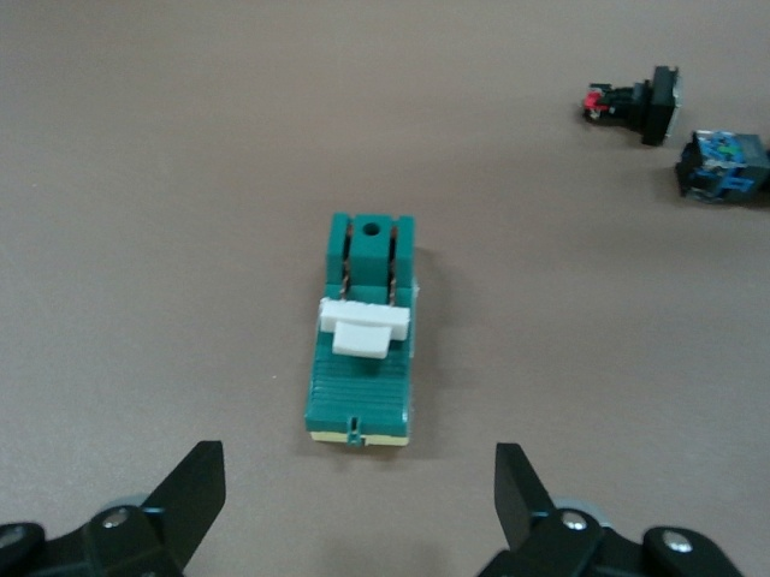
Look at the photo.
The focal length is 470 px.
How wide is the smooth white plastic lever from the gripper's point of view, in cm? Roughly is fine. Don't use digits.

Two centimetres

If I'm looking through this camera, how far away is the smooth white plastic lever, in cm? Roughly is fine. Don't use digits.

Twenty centimetres

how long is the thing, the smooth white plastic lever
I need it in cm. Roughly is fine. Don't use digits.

Four centimetres

